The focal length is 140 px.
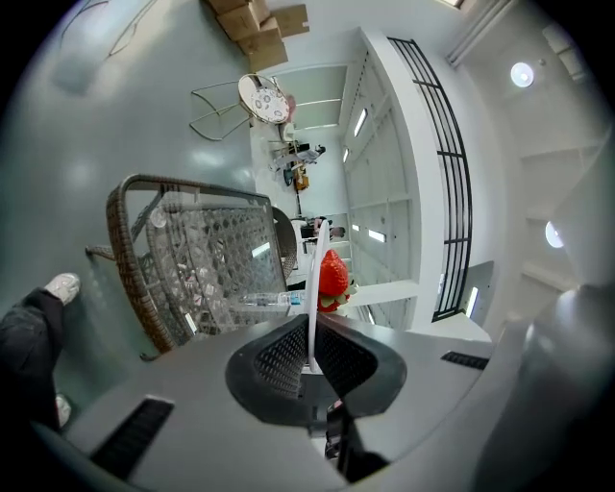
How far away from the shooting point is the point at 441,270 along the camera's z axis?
181.9cm

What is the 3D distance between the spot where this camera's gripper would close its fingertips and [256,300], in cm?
42.0

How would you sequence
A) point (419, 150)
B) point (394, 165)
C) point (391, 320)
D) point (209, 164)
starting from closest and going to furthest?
point (209, 164), point (419, 150), point (394, 165), point (391, 320)

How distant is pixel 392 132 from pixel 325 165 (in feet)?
12.091

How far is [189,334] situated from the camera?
7.90 inches

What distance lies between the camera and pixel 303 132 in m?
5.340

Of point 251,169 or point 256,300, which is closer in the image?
point 256,300

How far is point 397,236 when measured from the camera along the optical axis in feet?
9.575

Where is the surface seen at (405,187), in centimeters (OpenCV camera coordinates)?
(180.7, -105.2, 230.0)

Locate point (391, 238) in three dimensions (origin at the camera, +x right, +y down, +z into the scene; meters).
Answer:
(1.994, -0.135, 3.209)

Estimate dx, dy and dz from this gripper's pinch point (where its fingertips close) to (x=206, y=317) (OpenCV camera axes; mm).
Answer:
(-224, 102, 140)

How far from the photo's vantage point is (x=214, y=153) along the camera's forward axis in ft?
3.504

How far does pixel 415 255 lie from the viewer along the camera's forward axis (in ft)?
6.452

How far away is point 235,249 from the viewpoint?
0.395m

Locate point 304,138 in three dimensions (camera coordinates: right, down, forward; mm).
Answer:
(-189, -4527, 5409)

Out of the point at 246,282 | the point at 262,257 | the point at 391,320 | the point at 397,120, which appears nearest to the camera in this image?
the point at 246,282

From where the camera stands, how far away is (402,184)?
7.853 feet

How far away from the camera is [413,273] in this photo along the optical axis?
2.054 m

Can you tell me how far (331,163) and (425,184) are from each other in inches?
185.92

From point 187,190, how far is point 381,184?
12.761ft

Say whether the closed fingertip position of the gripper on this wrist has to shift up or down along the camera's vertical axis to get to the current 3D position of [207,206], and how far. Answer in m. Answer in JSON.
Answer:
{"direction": "up", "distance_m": 0.142}

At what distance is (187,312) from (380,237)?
3.533m

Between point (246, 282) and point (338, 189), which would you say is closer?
point (246, 282)

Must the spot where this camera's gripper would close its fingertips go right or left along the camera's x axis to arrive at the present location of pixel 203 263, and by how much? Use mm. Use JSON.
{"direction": "left", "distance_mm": 233}

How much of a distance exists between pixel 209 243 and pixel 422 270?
2541mm

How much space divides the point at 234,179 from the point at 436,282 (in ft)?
10.584

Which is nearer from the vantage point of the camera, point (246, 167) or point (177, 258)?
point (177, 258)
